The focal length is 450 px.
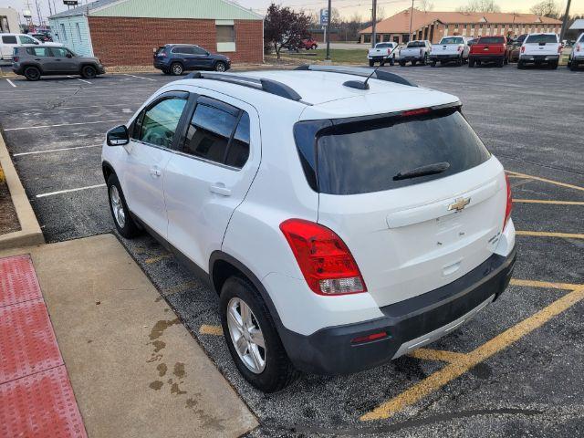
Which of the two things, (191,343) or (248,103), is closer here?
(248,103)

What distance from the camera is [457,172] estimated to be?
2.58 metres

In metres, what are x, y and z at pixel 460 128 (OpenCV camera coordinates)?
(1.05, -0.57, 2.82)

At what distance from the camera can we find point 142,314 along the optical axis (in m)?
3.67

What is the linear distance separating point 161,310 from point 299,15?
47.8 m

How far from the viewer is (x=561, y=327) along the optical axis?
3.42 meters

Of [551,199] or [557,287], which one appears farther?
[551,199]

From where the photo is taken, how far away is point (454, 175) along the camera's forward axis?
2539mm

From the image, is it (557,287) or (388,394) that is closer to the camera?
(388,394)

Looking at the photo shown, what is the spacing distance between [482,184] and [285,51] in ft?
221

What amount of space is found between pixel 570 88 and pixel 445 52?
1625cm

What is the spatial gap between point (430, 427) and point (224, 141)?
2.09 metres

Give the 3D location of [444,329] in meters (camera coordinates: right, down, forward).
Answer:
(0.86, 0.62, 2.54)

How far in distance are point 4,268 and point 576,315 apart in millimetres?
5109

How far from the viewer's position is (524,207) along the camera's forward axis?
18.8ft

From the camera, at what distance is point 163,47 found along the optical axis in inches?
1032

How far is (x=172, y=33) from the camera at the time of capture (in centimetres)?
3366

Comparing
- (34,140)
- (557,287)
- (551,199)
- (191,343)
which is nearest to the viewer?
(191,343)

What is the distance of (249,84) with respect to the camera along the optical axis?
2.96 m

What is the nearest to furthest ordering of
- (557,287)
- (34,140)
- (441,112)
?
(441,112), (557,287), (34,140)

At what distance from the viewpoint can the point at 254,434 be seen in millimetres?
2531

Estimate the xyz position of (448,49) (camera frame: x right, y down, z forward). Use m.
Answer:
(11.45, -12.38, 33.00)

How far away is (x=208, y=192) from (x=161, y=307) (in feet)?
4.46
